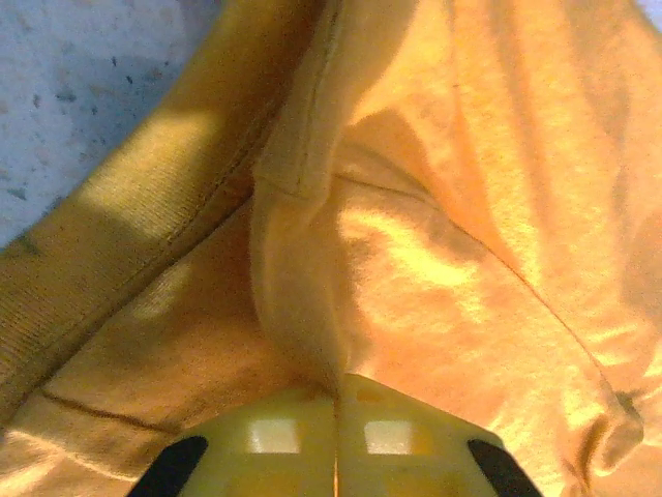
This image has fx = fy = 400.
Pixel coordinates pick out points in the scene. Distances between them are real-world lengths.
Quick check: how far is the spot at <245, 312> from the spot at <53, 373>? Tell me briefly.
roughly 45 mm
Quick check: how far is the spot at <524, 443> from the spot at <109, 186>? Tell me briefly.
roughly 171 mm
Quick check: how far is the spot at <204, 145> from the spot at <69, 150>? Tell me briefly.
roughly 27 mm
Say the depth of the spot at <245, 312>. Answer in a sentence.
The depth is 101 mm.
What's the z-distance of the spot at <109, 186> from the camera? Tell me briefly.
About 85 mm from the camera.
